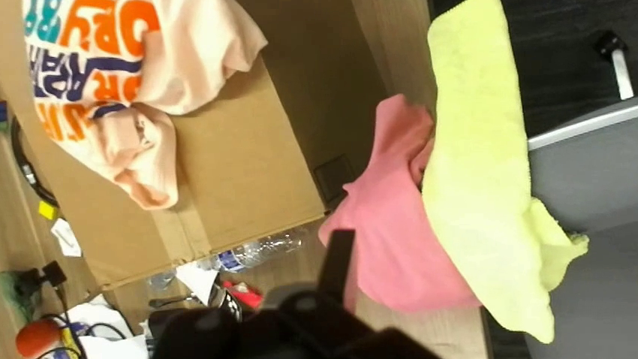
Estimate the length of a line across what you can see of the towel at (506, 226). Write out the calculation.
Real size ~ 26.9 cm
Edge pixels: (432, 22), (549, 342)
Size in pixels = sqrt((549 - 432)**2 + (342 - 22)**2) = 341 px
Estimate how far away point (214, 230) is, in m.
0.593
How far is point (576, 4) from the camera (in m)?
1.356
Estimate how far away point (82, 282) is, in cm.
110.2
